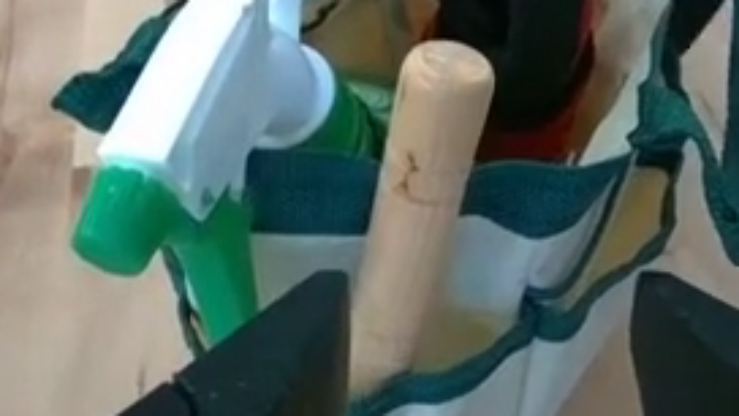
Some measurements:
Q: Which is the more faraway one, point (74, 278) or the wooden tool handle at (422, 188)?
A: Point (74, 278) is the farther one.
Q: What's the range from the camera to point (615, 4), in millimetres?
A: I'd say 261mm.
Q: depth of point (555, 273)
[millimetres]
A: It's roughly 215mm from the lens.
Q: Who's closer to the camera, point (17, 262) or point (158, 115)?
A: Point (158, 115), I think.
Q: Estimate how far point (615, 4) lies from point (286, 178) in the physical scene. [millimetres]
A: Around 126mm.
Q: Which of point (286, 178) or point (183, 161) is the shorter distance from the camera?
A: Going with point (183, 161).
